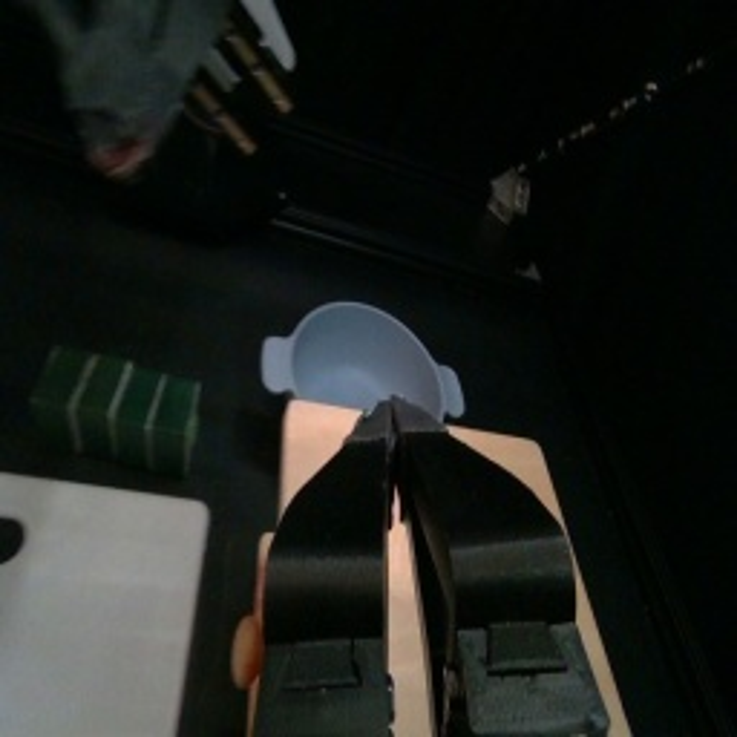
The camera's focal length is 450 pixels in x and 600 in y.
Comparing the spot at pixel (x=562, y=701) with the spot at pixel (x=59, y=456), the object at greater depth is the spot at pixel (x=59, y=456).
The spot at pixel (x=133, y=522) appears at a camera distance of 338 mm.
The photo places the spot at pixel (x=274, y=369) at a depth of 386 mm.
From where the picture was taken, the spot at pixel (x=99, y=698) is about 273 mm away.
The estimated depth of the spot at pixel (x=21, y=585) from the camera is 292 mm.
The range from the camera to the spot at pixel (x=64, y=418) is 331 mm.
The real-world distance between the spot at pixel (x=21, y=585) and the spot at pixel (x=99, y=698) is approximately 79 mm.
